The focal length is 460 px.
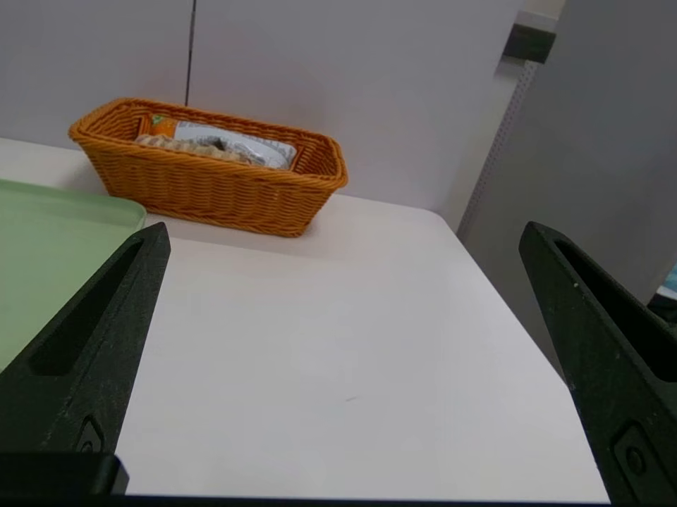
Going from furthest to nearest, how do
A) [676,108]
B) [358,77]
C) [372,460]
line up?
1. [676,108]
2. [358,77]
3. [372,460]

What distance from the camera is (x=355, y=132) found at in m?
0.66

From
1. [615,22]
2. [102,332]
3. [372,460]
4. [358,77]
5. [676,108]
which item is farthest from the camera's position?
[615,22]

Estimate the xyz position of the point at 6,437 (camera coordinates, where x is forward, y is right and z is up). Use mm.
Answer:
(57, -45, -25)

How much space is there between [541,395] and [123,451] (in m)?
0.33

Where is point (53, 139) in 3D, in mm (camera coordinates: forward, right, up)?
(602, -395, 159)

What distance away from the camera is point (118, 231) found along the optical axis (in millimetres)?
447

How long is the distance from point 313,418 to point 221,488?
0.260ft

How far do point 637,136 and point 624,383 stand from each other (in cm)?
82.9

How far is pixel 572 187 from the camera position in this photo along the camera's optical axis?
2.764 feet

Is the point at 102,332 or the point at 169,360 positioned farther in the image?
the point at 169,360

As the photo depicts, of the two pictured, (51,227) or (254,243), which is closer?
(51,227)

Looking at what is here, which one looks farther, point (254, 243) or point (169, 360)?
point (254, 243)

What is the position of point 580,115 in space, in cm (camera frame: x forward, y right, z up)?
(83.8, 42.3, 24.4)

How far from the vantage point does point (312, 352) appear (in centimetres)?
36.7

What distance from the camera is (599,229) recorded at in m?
0.80

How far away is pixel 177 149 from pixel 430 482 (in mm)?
394

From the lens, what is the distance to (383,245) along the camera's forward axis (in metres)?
0.58

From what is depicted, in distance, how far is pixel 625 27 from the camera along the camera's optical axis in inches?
30.73

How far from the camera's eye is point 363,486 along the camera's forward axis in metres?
0.27

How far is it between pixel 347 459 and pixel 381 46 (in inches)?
20.19

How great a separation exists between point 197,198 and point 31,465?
1.504 feet

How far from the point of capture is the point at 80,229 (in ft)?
1.42
